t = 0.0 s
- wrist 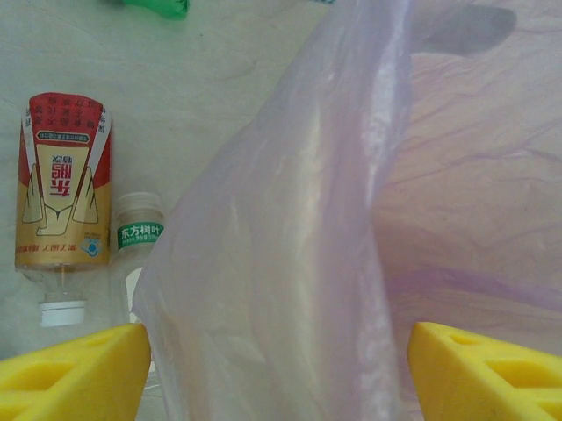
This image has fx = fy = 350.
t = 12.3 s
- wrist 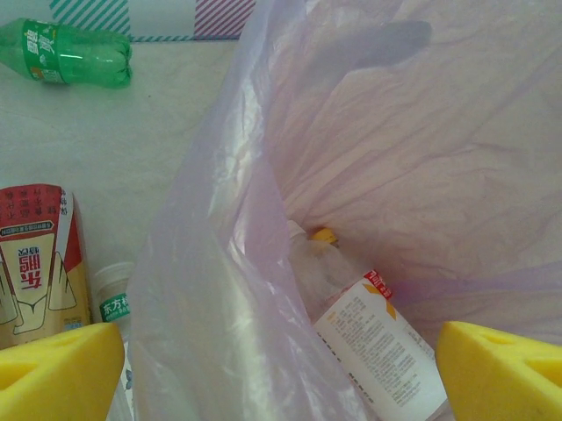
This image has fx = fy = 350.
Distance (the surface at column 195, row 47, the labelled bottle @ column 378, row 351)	45.1 cm
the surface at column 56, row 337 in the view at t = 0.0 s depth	28.4 cm
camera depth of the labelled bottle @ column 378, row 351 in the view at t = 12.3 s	25.0 cm
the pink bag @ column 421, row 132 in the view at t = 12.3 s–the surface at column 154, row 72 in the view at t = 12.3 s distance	36.1 cm
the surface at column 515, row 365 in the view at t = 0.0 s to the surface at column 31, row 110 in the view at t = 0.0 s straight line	33.1 cm
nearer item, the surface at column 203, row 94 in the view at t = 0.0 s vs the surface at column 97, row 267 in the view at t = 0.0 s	The surface at column 97, row 267 in the view at t = 0.0 s
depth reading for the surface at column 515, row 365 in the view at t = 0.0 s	7.0 cm
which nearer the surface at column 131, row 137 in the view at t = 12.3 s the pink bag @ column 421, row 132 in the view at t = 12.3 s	The pink bag @ column 421, row 132 in the view at t = 12.3 s
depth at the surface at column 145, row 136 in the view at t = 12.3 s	40.4 cm
